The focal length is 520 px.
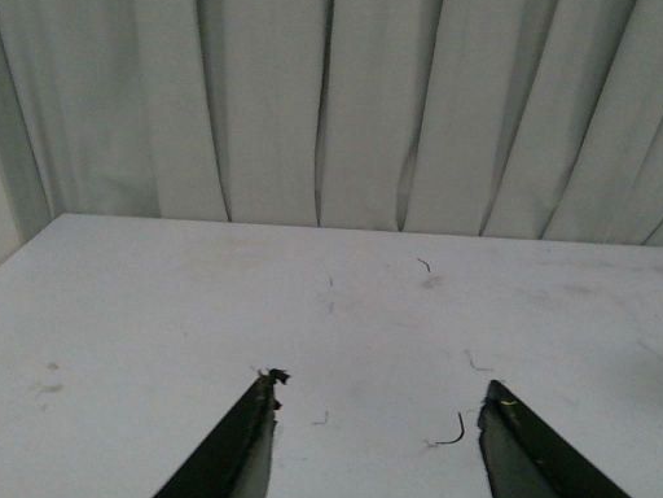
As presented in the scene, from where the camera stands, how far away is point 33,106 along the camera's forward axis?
630 mm

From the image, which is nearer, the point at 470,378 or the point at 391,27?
the point at 470,378

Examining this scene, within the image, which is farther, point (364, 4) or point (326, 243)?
point (326, 243)

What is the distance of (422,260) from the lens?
0.655 meters

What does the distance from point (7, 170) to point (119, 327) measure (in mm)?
272

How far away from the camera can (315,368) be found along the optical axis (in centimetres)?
47.6

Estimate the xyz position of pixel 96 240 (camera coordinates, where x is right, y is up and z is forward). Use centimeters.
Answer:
(-30.5, 1.1, 66.5)

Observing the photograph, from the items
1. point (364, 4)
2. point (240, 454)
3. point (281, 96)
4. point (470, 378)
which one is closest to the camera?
point (240, 454)

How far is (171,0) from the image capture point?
0.545 metres

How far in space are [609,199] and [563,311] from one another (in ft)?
0.618

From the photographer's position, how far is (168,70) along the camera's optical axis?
588mm

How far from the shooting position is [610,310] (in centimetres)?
57.7

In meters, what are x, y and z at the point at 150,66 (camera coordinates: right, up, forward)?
(-0.205, 0.206, 0.587)

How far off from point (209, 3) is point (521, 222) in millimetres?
471

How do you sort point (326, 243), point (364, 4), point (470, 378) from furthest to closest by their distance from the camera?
point (326, 243) > point (364, 4) > point (470, 378)

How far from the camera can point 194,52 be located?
57.6 cm

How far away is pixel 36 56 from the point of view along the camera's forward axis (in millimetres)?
595

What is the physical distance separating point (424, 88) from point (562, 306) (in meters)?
0.294

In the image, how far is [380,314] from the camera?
553mm

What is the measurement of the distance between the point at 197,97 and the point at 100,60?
11.8 cm

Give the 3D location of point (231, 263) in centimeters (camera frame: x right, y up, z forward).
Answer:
(-12.3, -1.8, 62.9)

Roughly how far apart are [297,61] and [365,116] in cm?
10.0
